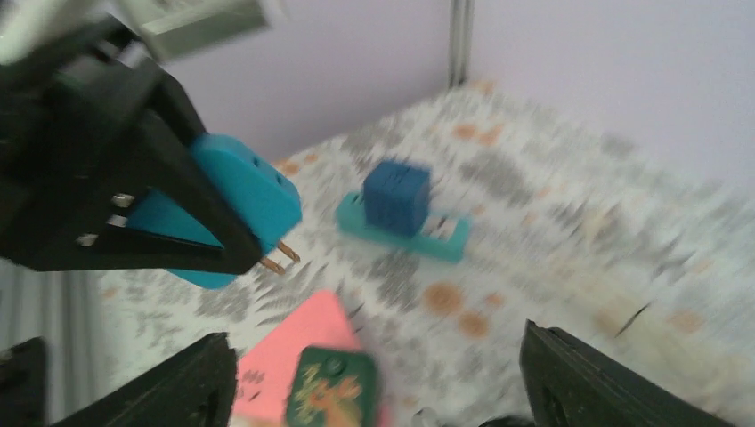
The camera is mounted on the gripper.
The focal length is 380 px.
At a constant speed, which of the plug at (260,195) or the teal power strip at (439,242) would the camera reach sooner if heading straight for it? Format: JSON
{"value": "the plug"}
On a slide of this picture viewed from its printed side, which way from the plug is the teal power strip, left or right? Format: JSON
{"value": "right"}
After rotating the picture a whole turn, is the plug on the right or left of the teal power strip? Format: JSON
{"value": "left"}
If a radar at the camera scanned the scene, which of the teal power strip or the plug would give the longer echo delay? Format: JSON
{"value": "the teal power strip"}
